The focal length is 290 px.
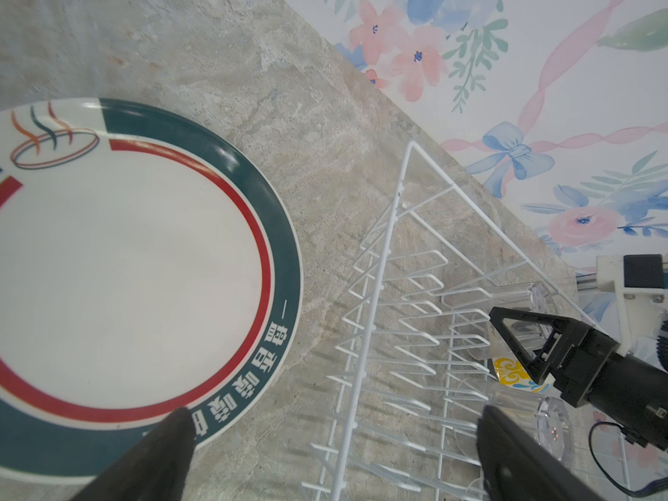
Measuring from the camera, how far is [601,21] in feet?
1.086

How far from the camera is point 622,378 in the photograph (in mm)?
254

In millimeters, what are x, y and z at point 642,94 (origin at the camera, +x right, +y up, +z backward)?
(409, 193, -386)

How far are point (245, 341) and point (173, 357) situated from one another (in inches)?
1.79

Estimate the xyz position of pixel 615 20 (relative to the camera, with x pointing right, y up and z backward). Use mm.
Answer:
(316, 241, -329)

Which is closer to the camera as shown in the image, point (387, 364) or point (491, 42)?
point (387, 364)

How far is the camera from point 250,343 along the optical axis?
0.688 feet

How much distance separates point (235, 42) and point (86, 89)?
0.483ft

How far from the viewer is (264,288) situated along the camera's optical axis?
0.743 feet

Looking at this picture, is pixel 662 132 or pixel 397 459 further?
pixel 662 132

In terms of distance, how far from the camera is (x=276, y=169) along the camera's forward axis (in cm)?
29.9

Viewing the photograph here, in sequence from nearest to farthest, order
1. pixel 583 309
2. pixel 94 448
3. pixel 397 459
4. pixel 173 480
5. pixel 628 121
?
pixel 173 480 → pixel 94 448 → pixel 397 459 → pixel 628 121 → pixel 583 309

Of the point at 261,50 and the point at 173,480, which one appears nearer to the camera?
the point at 173,480

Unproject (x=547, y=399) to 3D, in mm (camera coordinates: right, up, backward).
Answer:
(215, -140, -289)

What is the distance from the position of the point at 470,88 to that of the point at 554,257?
0.486 meters

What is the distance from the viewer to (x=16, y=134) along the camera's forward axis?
156 millimetres

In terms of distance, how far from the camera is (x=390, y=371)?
12.76 inches

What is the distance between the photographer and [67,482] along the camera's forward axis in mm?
135

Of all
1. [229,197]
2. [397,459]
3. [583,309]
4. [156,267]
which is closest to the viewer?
[156,267]

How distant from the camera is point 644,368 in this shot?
0.829ft

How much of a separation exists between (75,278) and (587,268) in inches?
38.98

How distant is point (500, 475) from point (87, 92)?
1.044 ft

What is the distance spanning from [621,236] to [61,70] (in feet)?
3.003
